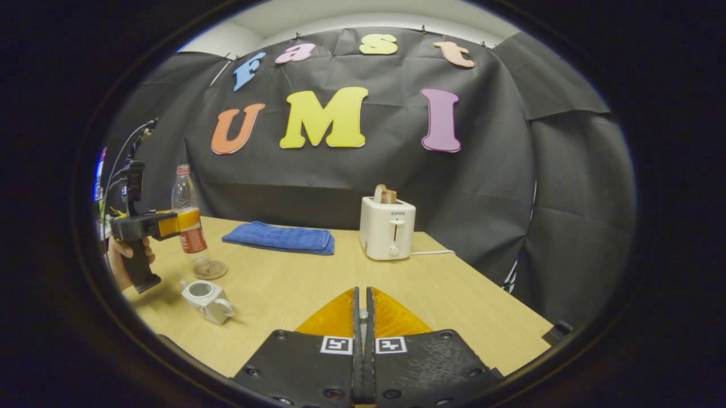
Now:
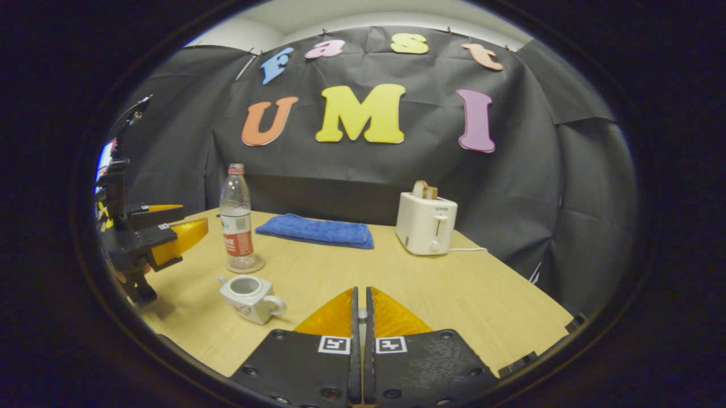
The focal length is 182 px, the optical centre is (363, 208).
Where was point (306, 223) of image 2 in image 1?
[270, 231]
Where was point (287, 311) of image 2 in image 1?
[242, 313]
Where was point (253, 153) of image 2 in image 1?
[221, 162]
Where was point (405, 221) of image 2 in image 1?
[365, 226]
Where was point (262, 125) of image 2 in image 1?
[230, 133]
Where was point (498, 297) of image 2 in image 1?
[462, 303]
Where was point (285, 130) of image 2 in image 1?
[251, 137]
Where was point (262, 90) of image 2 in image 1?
[232, 97]
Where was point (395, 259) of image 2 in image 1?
[354, 264]
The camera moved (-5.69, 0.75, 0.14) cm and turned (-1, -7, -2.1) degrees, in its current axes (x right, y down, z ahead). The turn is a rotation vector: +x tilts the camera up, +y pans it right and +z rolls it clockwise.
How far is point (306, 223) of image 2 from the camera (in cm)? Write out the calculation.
Same point in image 1: (270, 231)
Lens distortion: too large to triangulate
Estimated depth ≈ 58.9 cm
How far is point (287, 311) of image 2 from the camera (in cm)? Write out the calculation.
Same point in image 1: (242, 313)
Lens distortion: too large to triangulate
Estimated depth ≈ 21.5 cm
